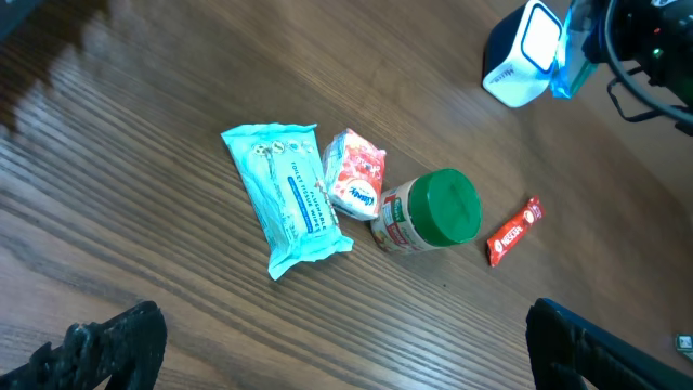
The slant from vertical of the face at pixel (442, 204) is 89°.
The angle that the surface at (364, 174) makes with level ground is 0°.
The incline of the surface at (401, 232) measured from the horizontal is 89°.
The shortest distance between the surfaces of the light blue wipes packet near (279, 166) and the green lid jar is 4.0 cm.
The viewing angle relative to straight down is 35°.
